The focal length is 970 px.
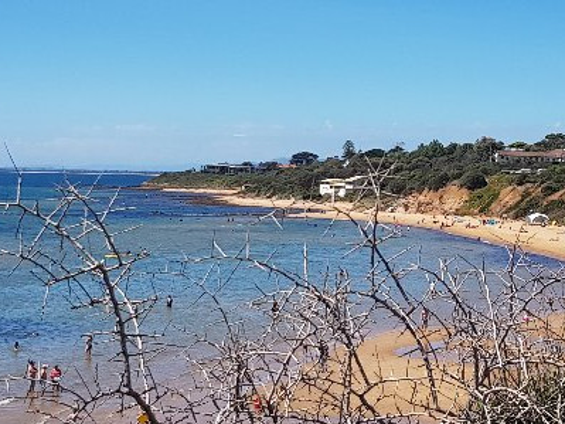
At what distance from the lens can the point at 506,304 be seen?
6387 mm

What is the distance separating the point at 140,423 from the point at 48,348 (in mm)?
25677

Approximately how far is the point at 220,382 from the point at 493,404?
1.39m

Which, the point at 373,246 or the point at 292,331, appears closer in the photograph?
the point at 373,246

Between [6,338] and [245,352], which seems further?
[6,338]

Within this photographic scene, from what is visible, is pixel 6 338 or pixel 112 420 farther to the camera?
pixel 6 338

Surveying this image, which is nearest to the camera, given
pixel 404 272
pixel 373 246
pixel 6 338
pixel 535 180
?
pixel 373 246

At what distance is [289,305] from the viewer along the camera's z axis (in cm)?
554

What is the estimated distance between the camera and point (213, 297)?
21.4ft

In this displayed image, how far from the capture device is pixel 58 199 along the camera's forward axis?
4526 millimetres

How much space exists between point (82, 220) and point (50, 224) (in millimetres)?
252

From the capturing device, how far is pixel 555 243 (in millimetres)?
54242

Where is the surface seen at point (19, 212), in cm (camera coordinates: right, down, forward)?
(-105, -1, 406)

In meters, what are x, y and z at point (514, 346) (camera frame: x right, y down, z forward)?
(1.45, 0.84, 6.01)

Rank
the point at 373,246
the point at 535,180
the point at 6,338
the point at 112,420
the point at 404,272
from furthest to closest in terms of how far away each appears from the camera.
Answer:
the point at 535,180
the point at 6,338
the point at 112,420
the point at 404,272
the point at 373,246

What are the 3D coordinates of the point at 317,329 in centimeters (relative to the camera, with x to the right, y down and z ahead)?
(18, 57, 482)

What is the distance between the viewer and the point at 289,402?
4.92m

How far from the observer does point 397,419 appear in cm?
532

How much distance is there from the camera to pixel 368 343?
90.6 ft

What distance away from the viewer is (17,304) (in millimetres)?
38352

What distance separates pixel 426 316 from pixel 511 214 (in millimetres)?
69252

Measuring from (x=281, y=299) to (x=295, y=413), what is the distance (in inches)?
26.2

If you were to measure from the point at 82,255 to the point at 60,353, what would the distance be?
25.7m
